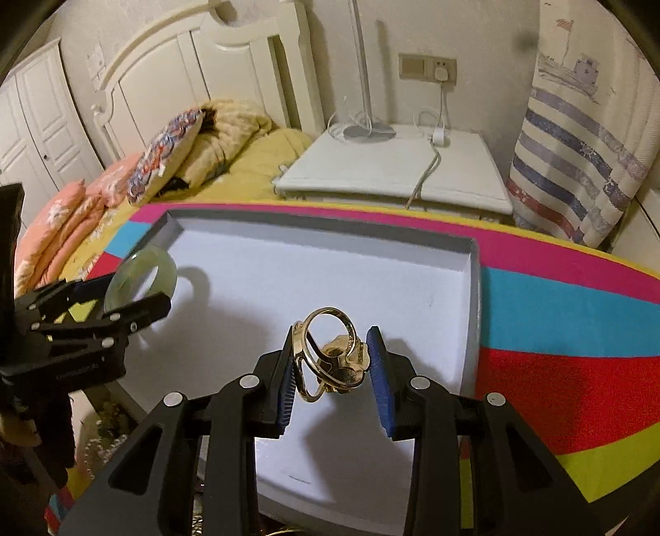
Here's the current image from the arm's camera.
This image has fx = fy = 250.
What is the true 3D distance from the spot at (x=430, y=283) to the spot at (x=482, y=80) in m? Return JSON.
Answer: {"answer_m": 0.750}
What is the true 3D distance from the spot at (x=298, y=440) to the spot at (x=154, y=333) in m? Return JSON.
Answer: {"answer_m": 0.144}
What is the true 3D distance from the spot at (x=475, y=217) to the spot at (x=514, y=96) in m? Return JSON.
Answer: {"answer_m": 0.479}
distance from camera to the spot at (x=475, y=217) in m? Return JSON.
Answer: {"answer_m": 0.456}
